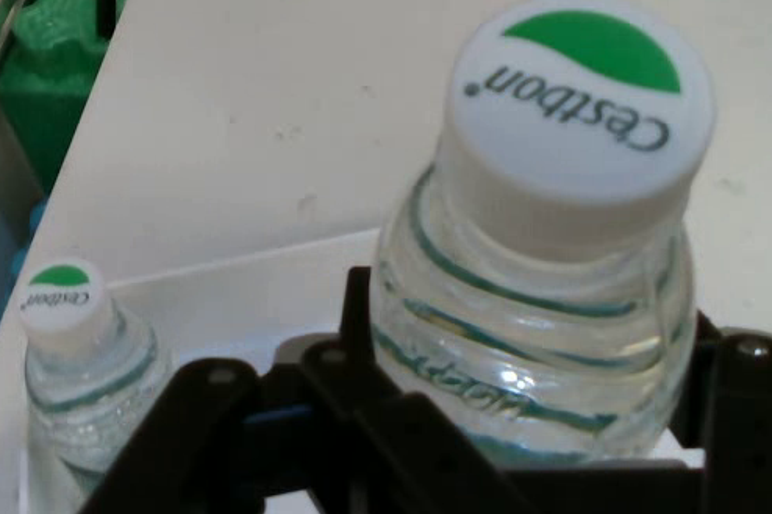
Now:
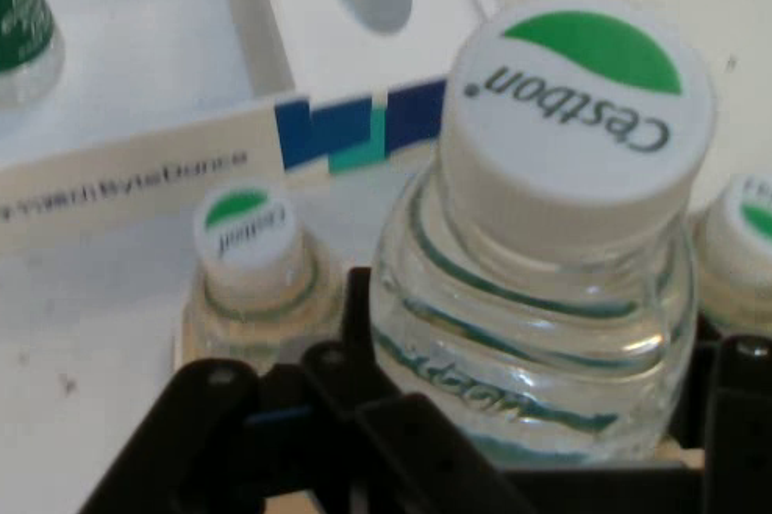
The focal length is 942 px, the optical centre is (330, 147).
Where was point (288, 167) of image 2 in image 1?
out of view
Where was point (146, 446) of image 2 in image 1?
on the gripper
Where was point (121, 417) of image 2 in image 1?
out of view
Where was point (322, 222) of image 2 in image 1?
out of view
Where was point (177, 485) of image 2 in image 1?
on the gripper
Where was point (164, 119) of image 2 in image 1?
out of view
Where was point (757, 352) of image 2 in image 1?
on the gripper
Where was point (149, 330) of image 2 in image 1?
out of view
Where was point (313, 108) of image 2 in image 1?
out of view
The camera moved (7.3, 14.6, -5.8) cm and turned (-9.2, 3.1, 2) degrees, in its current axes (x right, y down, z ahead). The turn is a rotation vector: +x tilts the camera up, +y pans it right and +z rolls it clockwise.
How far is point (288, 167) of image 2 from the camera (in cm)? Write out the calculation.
Match in image 1: out of view, so can't triangulate
Estimated depth ≈ 49.2 cm
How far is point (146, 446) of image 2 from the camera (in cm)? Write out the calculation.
Match in image 1: it moves with the camera, so can't triangulate
Estimated depth ≈ 11.7 cm
